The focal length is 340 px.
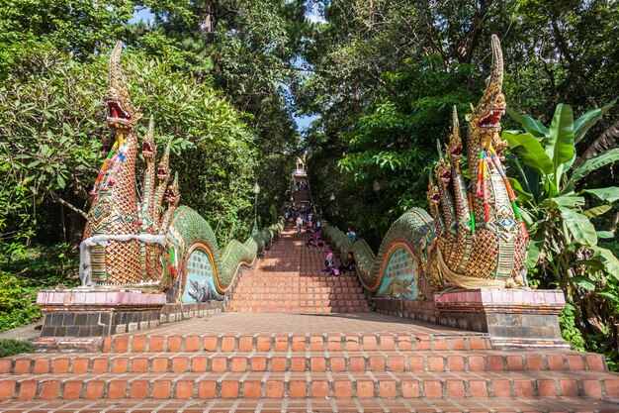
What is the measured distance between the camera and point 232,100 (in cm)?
1627

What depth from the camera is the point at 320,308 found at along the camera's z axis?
9258 millimetres

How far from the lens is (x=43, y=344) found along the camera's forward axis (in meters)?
4.04

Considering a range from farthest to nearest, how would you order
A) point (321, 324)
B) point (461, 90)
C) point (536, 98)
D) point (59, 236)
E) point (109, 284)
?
point (59, 236) > point (536, 98) > point (461, 90) > point (321, 324) > point (109, 284)

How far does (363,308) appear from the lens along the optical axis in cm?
938

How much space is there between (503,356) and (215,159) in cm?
1030

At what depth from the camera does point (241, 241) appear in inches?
647

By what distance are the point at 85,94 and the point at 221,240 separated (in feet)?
22.7

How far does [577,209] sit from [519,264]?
2621 mm

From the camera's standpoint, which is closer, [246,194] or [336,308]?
[336,308]

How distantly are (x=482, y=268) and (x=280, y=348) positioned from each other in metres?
2.78

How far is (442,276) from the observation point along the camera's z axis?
5090 mm

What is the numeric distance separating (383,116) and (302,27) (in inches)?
447

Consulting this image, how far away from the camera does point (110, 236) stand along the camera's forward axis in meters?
4.52

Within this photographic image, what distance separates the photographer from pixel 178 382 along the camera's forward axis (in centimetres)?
318

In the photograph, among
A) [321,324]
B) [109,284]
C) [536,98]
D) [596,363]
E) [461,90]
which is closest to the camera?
[596,363]

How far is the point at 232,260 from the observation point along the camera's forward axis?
9.80 m

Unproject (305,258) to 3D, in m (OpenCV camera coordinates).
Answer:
(-0.20, 2.36, 15.27)

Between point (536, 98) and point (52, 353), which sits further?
point (536, 98)

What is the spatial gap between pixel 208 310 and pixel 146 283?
10.5 ft

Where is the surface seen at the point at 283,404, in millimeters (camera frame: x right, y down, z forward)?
(-228, 1719, 2947)

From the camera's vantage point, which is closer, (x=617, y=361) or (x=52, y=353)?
(x=52, y=353)

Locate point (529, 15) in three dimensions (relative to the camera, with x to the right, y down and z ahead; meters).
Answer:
(7.11, -6.16, 10.95)
